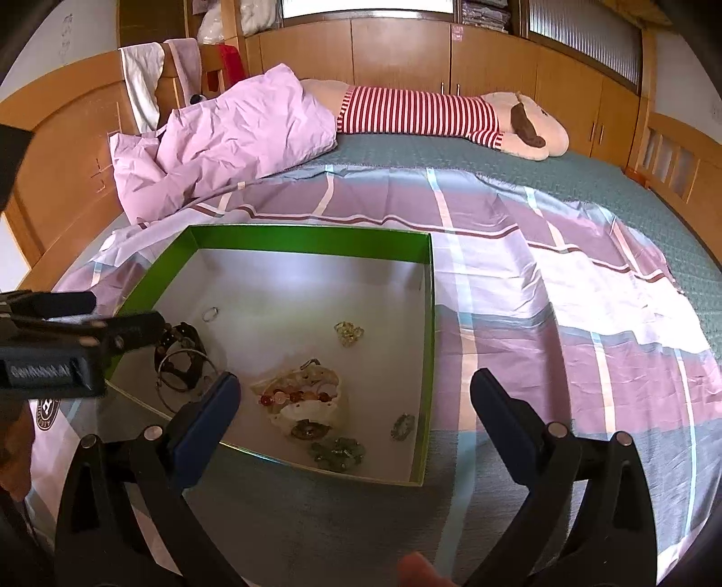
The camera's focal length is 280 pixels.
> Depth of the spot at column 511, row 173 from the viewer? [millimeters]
Roughly 555 mm
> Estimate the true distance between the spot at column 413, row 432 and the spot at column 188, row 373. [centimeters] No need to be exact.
Roughly 20 cm
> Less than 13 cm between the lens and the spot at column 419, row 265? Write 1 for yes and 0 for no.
0
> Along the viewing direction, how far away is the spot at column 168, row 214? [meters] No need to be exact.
Roughly 0.43 m
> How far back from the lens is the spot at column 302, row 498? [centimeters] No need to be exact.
Roughly 15 cm
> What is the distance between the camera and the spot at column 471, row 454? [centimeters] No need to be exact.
Roughly 17 cm
